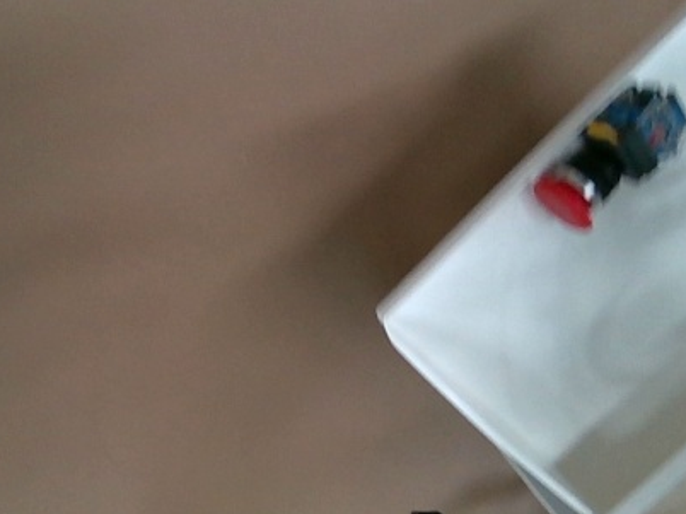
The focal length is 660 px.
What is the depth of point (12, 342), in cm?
50.0
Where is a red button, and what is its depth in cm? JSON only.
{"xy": [555, 193], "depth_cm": 37.5}
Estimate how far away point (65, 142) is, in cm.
43.7
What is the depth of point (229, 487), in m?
0.62
